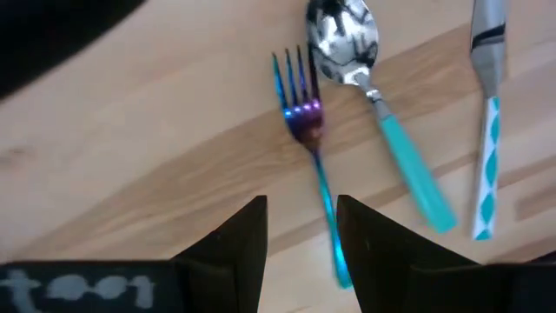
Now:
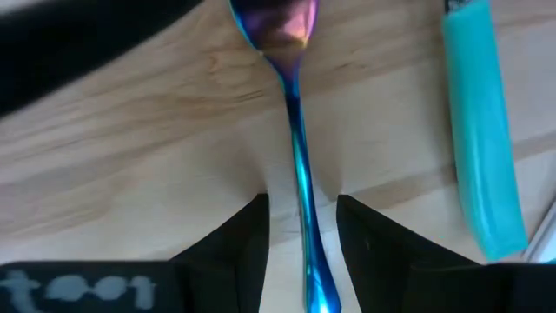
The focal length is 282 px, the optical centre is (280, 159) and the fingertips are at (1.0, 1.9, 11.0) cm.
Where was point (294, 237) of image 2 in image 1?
[321, 232]
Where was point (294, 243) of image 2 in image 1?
[322, 235]
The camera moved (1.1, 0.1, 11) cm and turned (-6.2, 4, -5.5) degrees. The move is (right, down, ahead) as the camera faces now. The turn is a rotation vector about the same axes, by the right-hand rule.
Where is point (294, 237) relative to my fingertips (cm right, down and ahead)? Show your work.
In image 1: (321, 232)
Lens distortion: small
Without the rotation = (321, 232) rotated by (6.2, -4, 5.5) degrees = (295, 202)
Parallax in y = 202 - 237 = -35 px
Pixels from centre = 202 - 159 = 43 px
Depth = (focal length * move down - pixels from centre * move ahead) / parallax = (282 * 0.1 - 43 * 11) / (-35) = (28.2 - 473) / (-35) = -444.8 / (-35) = 12.7 cm
Right of the camera = (x - centre x) * depth / focal length = (294 - 280) * 12.7 / 282 = 0.6 cm
Down from the camera = (y - centre y) * depth / focal length = (237 - 159) * 12.7 / 282 = 3.5 cm
From the fingertips = (right, down, depth) - fingertips = (0.6, 3.5, 12.7) - (1.0, 1.9, 11.0) = (-0.4, 1.6, 1.7) cm
Is that point where the fingertips would close? no
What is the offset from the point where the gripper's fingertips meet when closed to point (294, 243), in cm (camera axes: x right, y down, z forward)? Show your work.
In image 1: (322, 235)
Lens distortion: small
Without the rotation = (322, 235) rotated by (6.2, -4, 5.5) degrees = (296, 205)
Parallax in y = 205 - 243 = -38 px
Pixels from centre = 205 - 159 = 46 px
Depth = (focal length * move down - pixels from centre * move ahead) / parallax = (282 * 0.1 - 46 * 11) / (-38) = (28.2 - 506) / (-38) = -477.8 / (-38) = 12.6 cm
Right of the camera = (x - centre x) * depth / focal length = (294 - 280) * 12.6 / 282 = 0.6 cm
Down from the camera = (y - centre y) * depth / focal length = (243 - 159) * 12.6 / 282 = 3.8 cm
From the fingertips = (right, down, depth) - fingertips = (0.6, 3.8, 12.6) - (1.0, 1.9, 11.0) = (-0.4, 1.9, 1.6) cm
Is that point where the fingertips would close? no
